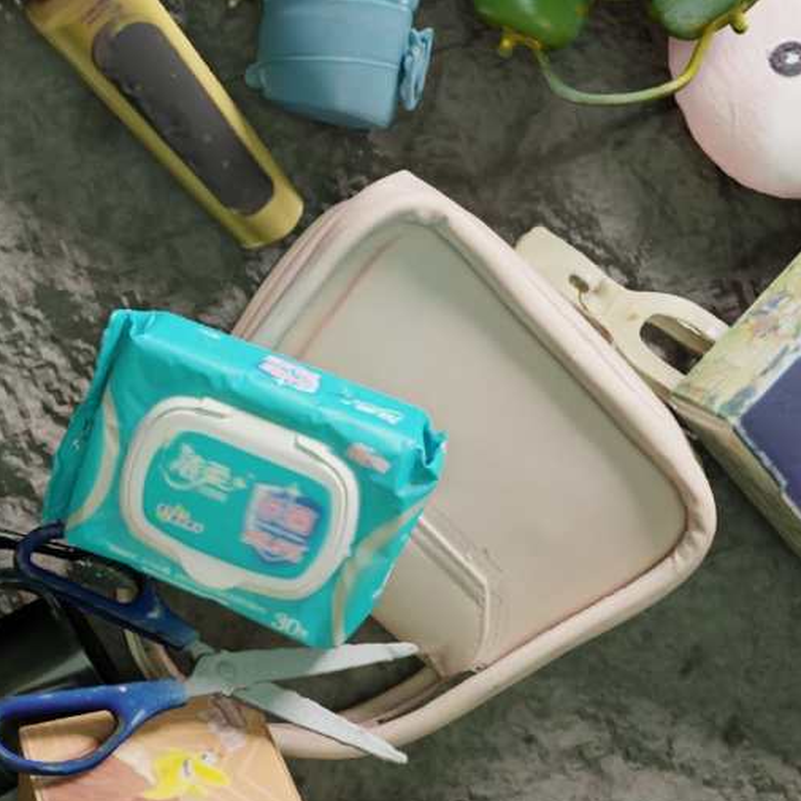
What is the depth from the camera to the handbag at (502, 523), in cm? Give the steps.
Edges: (310, 225), (563, 655)
Physical size across the line of sight ≈ 20.2 cm
Size in the image = sqrt((563 - 310)^2 + (655 - 225)^2) = 499 px
Focal length ≈ 1460 px
Depth = focal length * physical size / size in the image = 1460 * 20.2 / 499 = 59.1 cm
